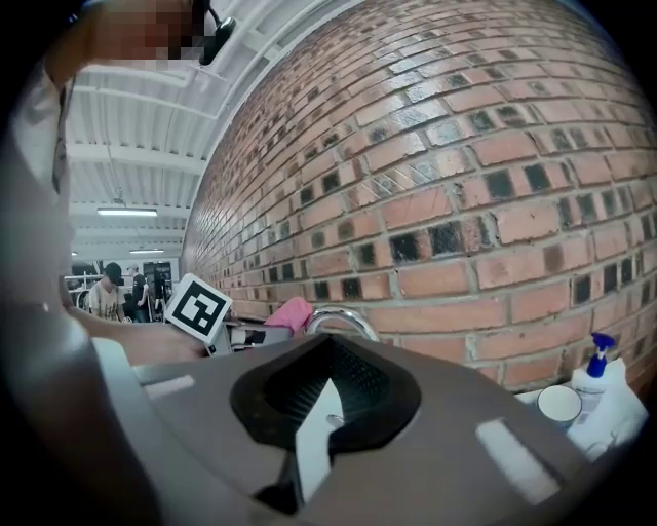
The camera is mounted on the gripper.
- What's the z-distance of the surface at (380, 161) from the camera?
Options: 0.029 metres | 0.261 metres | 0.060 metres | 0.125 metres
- 0.261 metres
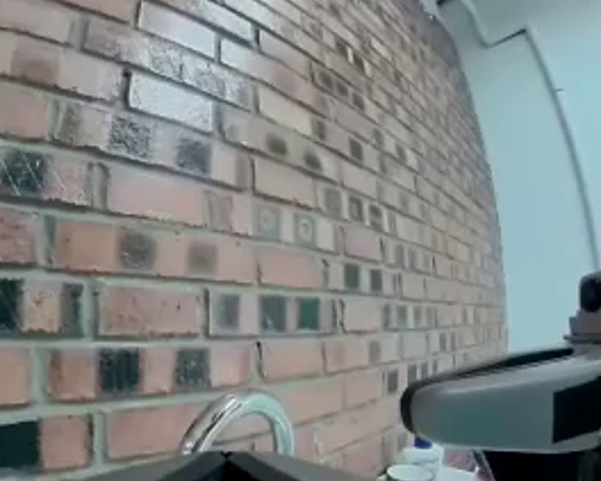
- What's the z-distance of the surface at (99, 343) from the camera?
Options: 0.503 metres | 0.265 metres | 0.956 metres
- 0.265 metres
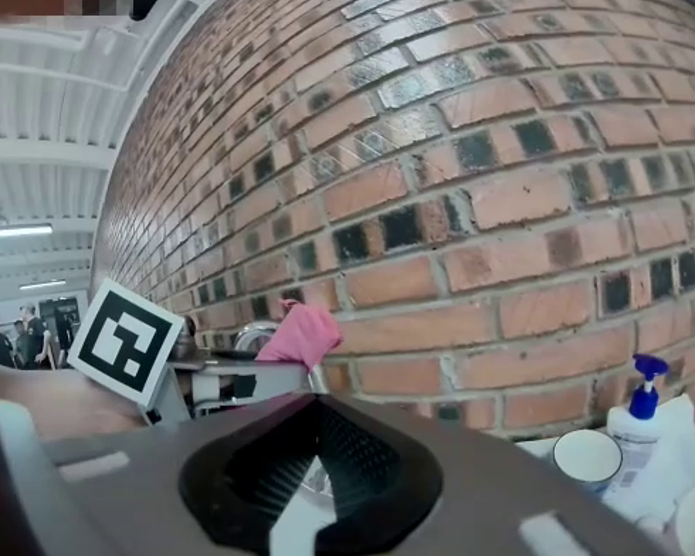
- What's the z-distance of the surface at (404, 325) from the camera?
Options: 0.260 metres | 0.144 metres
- 0.260 metres
